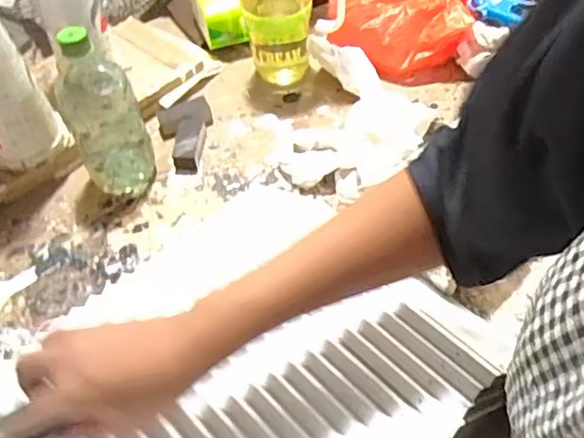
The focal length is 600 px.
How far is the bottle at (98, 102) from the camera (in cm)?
66.9
